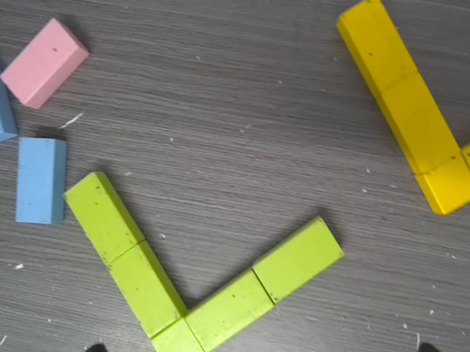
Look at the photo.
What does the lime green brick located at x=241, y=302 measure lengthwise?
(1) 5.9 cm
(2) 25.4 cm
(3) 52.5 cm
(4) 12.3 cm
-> (1)
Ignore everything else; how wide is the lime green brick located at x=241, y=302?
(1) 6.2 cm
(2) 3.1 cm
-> (2)
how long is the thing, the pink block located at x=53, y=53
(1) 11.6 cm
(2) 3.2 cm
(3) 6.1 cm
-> (3)
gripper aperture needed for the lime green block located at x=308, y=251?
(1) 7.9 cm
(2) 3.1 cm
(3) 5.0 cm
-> (2)
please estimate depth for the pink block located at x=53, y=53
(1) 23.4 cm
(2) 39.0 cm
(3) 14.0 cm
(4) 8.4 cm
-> (1)
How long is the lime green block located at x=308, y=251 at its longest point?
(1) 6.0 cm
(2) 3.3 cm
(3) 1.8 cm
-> (1)
